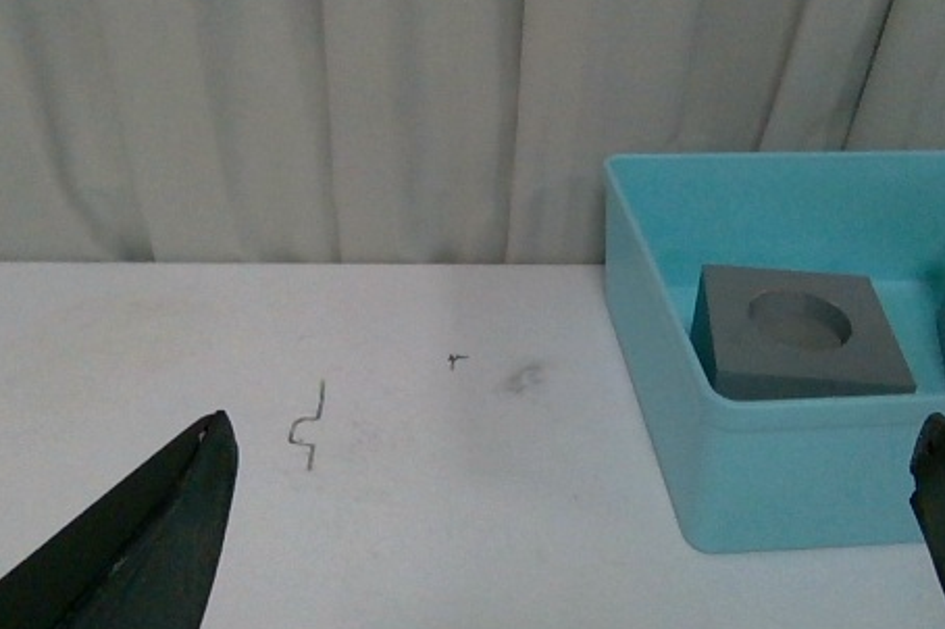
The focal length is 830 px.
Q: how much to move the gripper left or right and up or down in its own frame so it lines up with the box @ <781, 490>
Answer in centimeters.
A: Move 12.5 centimeters right and 21.0 centimeters down.
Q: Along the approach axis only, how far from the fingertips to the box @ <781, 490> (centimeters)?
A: I'd say 18.9 centimeters.
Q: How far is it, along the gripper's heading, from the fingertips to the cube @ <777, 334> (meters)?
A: Approximately 0.265 meters.
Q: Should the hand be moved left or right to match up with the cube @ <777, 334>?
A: The cube @ <777, 334>? right.
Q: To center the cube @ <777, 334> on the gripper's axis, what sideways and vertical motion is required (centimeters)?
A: You'd move 14.2 centimeters right and 17.9 centimeters down.
